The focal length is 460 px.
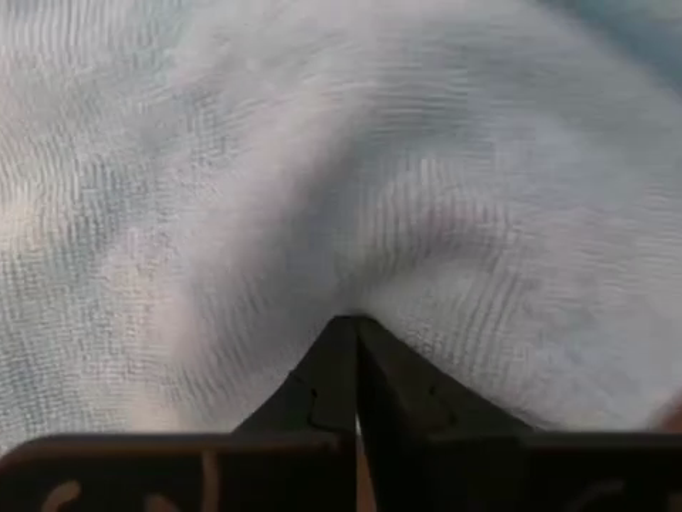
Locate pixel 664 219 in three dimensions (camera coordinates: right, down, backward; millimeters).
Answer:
(71, -8, -105)

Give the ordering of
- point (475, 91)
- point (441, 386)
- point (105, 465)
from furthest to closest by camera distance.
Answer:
point (475, 91)
point (441, 386)
point (105, 465)

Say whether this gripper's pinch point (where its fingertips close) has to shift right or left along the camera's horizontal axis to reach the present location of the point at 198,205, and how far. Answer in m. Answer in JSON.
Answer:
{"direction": "left", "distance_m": 0.037}

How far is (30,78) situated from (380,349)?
0.104 m

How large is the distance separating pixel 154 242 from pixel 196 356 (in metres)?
0.029

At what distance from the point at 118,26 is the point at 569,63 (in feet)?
0.335

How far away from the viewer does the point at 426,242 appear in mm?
106

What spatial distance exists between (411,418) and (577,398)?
66mm

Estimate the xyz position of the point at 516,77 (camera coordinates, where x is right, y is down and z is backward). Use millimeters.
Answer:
(38, -39, -103)

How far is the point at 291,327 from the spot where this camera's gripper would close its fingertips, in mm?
15

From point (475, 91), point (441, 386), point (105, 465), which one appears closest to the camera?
point (105, 465)

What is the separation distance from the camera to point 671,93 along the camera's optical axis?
0.104 meters

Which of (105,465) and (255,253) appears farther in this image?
(255,253)

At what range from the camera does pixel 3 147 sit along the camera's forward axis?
0.109 meters

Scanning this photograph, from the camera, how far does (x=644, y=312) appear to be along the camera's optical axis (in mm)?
108

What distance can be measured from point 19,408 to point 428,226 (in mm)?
110

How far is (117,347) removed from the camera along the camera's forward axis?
0.365ft

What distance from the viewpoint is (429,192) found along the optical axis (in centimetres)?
10.4

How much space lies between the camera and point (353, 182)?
4.13 inches

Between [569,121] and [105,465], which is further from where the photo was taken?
[569,121]

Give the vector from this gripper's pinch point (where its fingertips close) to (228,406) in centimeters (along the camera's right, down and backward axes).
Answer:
(-3.1, 1.7, -0.1)

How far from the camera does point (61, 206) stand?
10.6cm

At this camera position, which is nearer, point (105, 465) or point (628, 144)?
point (105, 465)

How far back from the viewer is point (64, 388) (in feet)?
0.367

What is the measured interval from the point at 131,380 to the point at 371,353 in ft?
0.214

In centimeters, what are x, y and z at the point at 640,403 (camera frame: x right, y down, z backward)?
(6.9, 3.4, -11.0)
